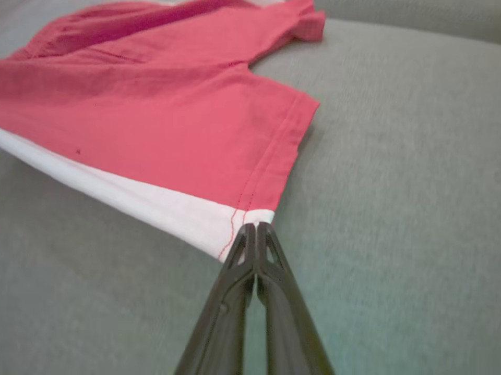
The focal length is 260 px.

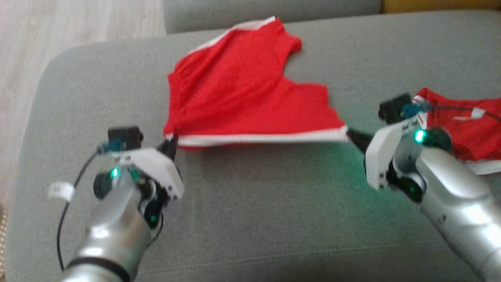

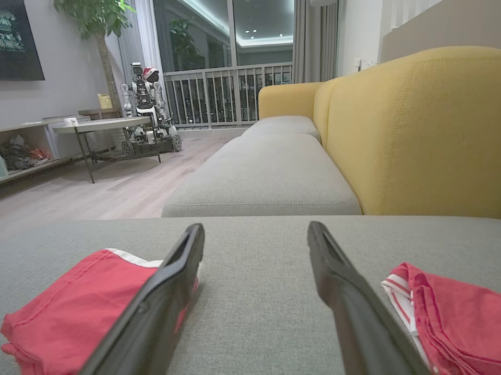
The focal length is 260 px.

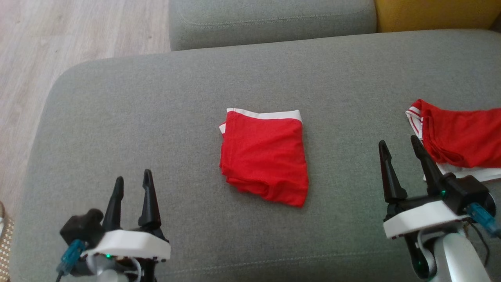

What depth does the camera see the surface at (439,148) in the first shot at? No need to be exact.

21cm.

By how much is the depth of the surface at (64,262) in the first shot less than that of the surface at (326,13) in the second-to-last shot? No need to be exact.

315cm.

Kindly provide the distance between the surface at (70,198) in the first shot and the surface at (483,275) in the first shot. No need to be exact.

32cm.

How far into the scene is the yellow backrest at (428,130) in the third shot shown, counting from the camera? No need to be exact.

54cm.

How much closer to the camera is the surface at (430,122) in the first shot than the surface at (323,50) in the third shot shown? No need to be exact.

326cm.

